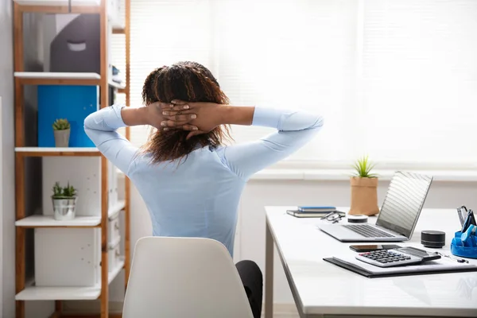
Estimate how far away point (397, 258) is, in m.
1.29
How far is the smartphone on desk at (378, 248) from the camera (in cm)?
145.9
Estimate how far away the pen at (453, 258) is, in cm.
136.8
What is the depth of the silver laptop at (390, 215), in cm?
178.1
